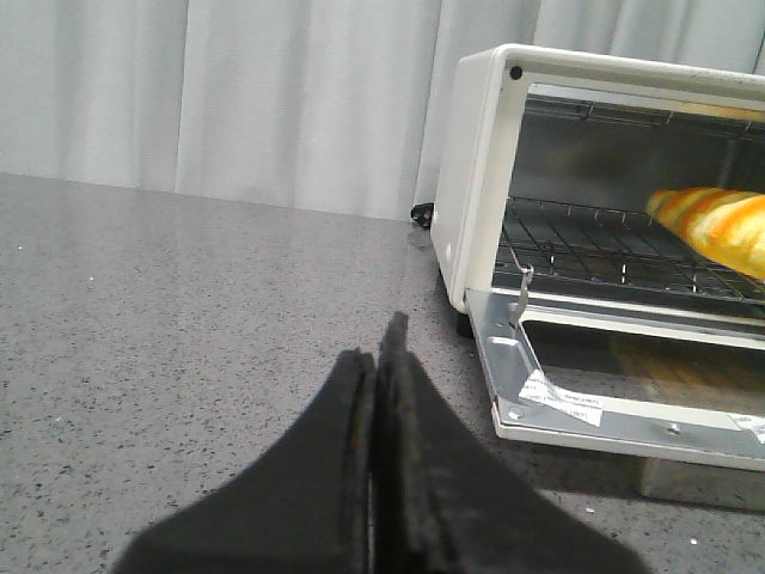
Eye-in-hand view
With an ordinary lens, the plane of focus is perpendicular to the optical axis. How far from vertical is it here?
19°
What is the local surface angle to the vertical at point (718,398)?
89°
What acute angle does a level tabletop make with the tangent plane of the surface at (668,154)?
89°
